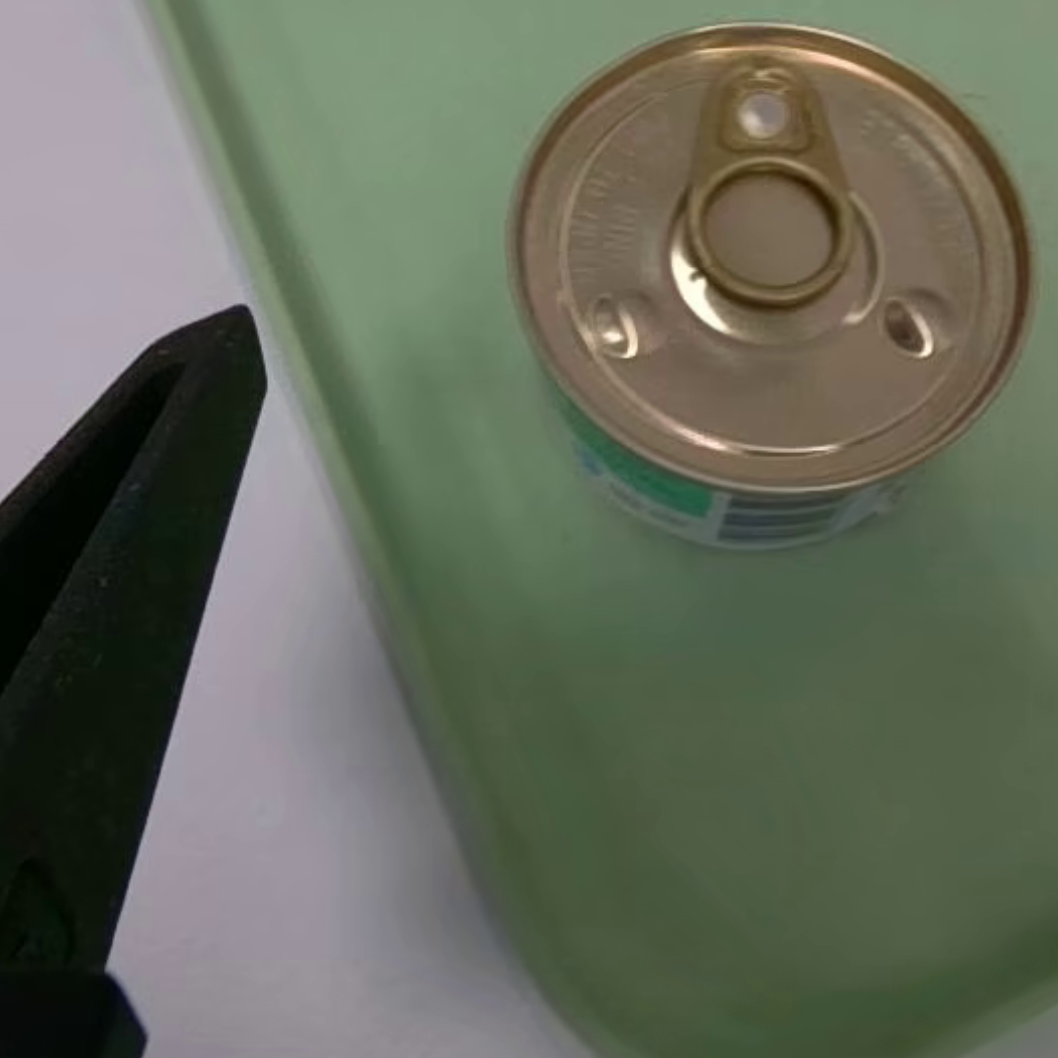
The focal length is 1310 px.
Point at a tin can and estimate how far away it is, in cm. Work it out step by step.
Position in the image: (765, 208)
Opposite edges: (546, 366), (1010, 184)
Apparent size = sqrt((1010 - 546)^2 + (366 - 184)^2) = 498 px
True size: about 6.5 cm
Distance = focal length * true size / apparent size = 1310 * 6.5 / 498 = 17.1 cm
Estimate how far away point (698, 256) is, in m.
0.163
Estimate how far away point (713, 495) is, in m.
0.162
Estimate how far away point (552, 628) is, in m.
0.182
